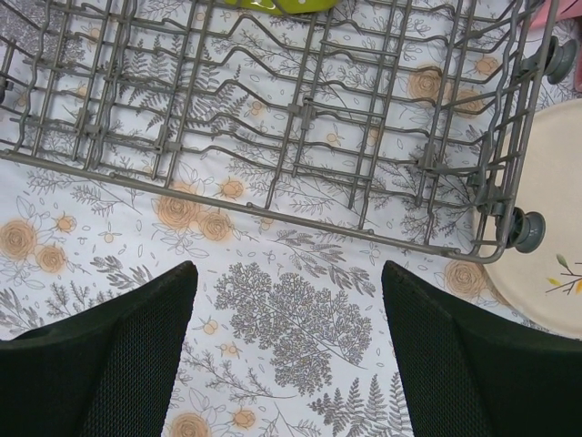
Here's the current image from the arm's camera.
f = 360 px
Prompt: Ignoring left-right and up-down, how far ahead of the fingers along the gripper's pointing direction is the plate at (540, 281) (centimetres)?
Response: Something like 8.4 cm.

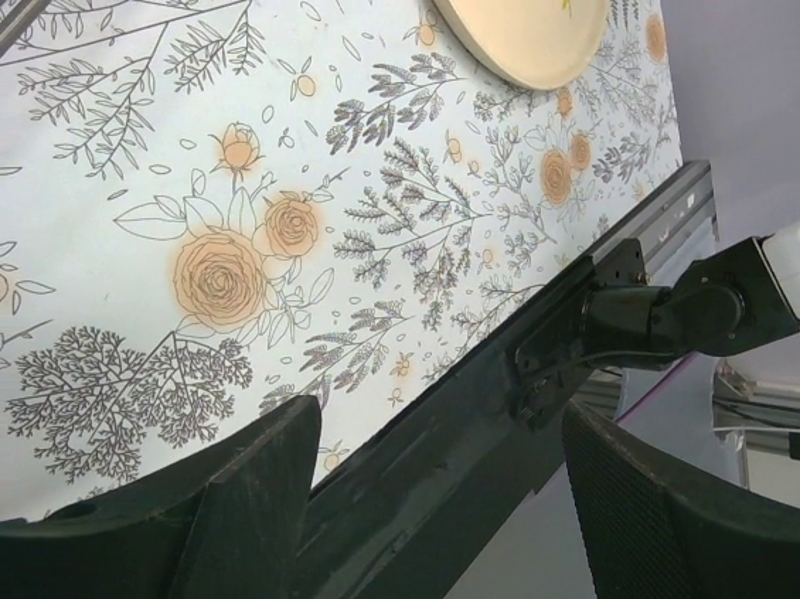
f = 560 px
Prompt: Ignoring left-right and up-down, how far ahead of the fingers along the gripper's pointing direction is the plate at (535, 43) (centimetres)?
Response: Something like 30.9 cm.

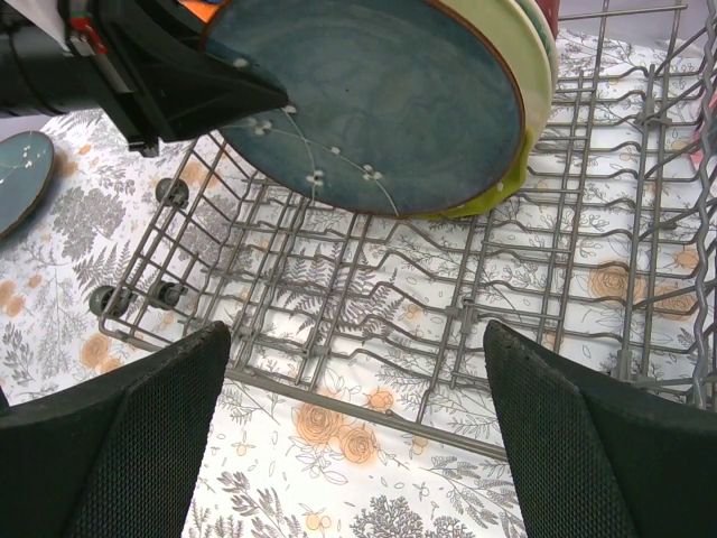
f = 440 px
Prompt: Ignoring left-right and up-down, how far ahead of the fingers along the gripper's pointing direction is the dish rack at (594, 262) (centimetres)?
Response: Something like 15.3 cm.

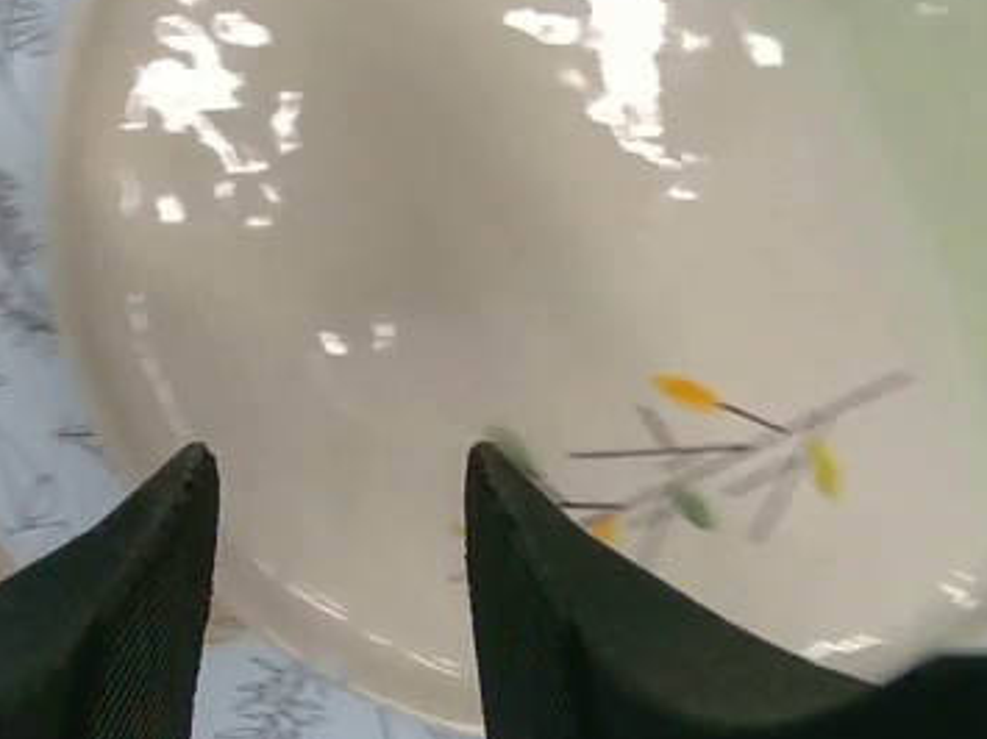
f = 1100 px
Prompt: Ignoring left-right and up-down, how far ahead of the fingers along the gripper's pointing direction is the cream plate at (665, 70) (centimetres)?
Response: Something like 7.4 cm.

